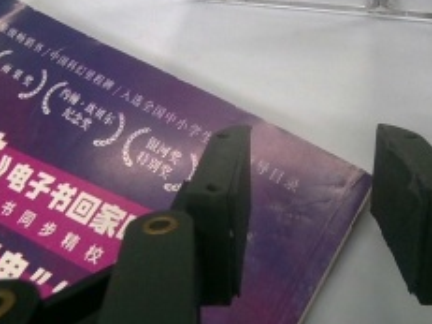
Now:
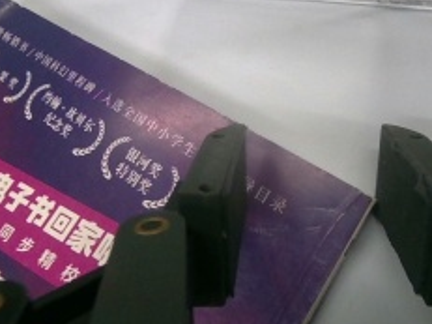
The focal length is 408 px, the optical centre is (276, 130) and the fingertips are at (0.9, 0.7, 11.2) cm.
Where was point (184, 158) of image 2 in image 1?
[202, 145]
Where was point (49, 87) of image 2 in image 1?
[66, 84]
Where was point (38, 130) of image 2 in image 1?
[57, 123]
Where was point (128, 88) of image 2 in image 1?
[146, 85]
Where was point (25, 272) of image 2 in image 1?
[48, 254]
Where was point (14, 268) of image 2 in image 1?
[36, 251]
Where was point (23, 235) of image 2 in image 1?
[45, 220]
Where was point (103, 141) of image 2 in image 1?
[124, 132]
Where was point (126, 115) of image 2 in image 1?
[145, 108]
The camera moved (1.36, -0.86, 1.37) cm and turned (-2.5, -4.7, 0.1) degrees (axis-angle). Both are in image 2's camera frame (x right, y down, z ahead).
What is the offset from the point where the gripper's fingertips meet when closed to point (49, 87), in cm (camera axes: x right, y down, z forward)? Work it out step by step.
Same point in image 1: (66, 84)
Lens distortion: small
Without the rotation = (66, 84) rotated by (2.5, 4.7, -0.1) degrees = (106, 68)
Parallax in x = 106 - 49 = 57 px
Pixels from centre = 106 - 276 = -170 px
Depth = (focal length × move right - pixels from centre × move ahead) / parallax = (408 × 1.36 - (-170) × 1.37) / 57 = (554.88 - (-232.9)) / 57 = 787.78 / 57 = 13.8 cm
Right of the camera = (x - centre x) × depth / focal length = (49 - 276) × 13.8 / 408 = -7.7 cm
Down from the camera = (y - centre y) × depth / focal length = (87 - 130) × 13.8 / 408 = -1.5 cm
Offset = (right, down, depth) - fingertips = (-7.7, -1.5, 13.8) - (0.9, 0.7, 11.2) = (-8.6, -2.2, 2.6) cm
Would closing now pinch that exact spot? no
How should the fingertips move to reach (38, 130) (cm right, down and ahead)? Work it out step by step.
Same point in image 1: (57, 123)
Lens distortion: small
Without the rotation = (57, 123) rotated by (2.5, 4.7, -0.1) degrees = (98, 106)
Parallax in x = 98 - 38 = 60 px
Pixels from centre = 98 - 276 = -178 px
Depth = (focal length × move right - pixels from centre × move ahead) / parallax = (408 × 1.36 - (-178) × 1.37) / 60 = (554.88 - (-243.86)) / 60 = 798.74 / 60 = 13.3 cm
Right of the camera = (x - centre x) × depth / focal length = (38 - 276) × 13.3 / 408 = -7.8 cm
Down from the camera = (y - centre y) × depth / focal length = (130 - 130) × 13.3 / 408 = 0.0 cm
Offset = (right, down, depth) - fingertips = (-7.8, 0.0, 13.3) - (0.9, 0.7, 11.2) = (-8.7, -0.7, 2.1) cm
Would closing now pinch that exact spot? no
